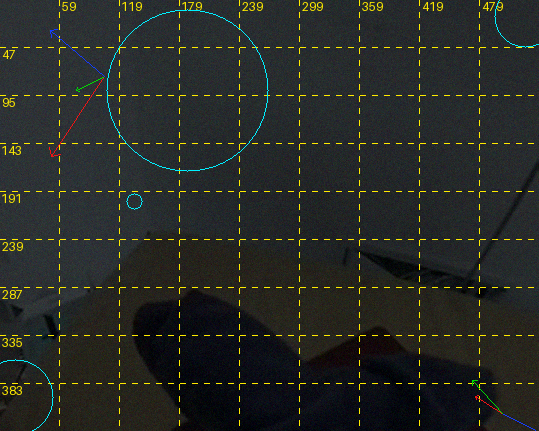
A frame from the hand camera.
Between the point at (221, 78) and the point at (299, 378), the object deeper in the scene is the point at (221, 78).
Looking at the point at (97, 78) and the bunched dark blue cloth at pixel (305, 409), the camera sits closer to the bunched dark blue cloth at pixel (305, 409).
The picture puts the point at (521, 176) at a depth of 36.0 cm.
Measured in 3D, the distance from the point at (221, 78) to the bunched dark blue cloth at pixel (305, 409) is 44.5 cm.
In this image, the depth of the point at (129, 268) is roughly 31.3 cm.
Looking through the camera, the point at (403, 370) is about 7.8 cm away.
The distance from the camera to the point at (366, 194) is 44.9 cm.
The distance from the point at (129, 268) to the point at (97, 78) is 36.3 cm.
